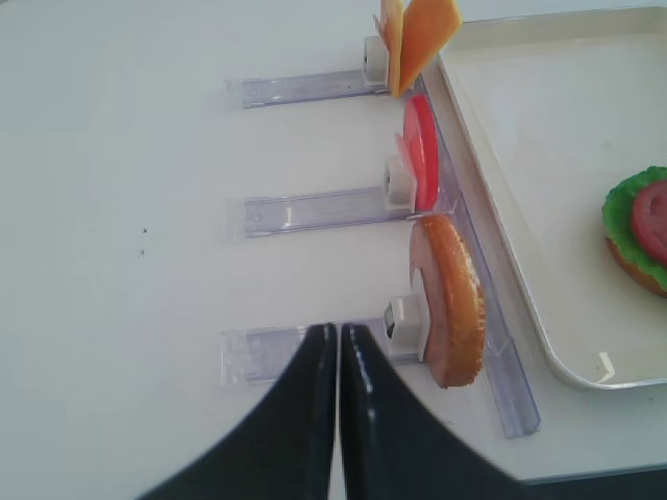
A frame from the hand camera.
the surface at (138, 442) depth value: 11.2 in
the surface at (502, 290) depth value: 13.1 in
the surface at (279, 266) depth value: 13.8 in
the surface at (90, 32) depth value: 20.5 in
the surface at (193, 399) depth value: 11.7 in
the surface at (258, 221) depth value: 14.7 in
